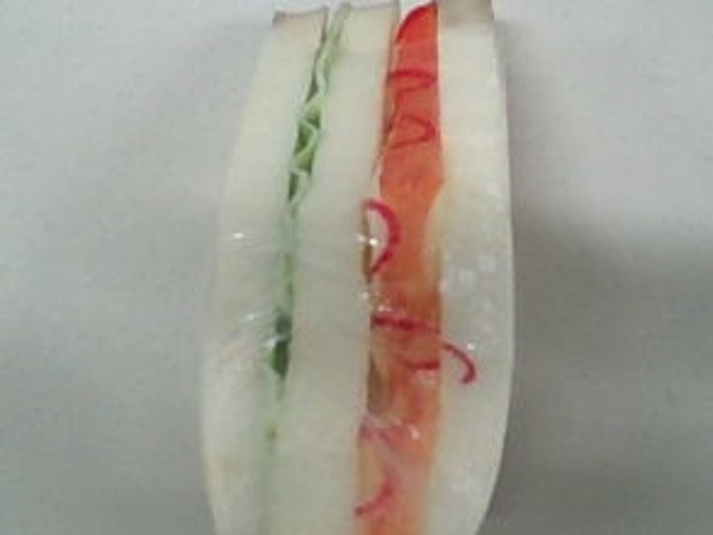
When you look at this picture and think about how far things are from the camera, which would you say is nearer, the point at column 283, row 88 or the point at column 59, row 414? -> point at column 283, row 88
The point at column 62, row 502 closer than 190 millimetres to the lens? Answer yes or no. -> No
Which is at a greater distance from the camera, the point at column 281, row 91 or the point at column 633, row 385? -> point at column 633, row 385
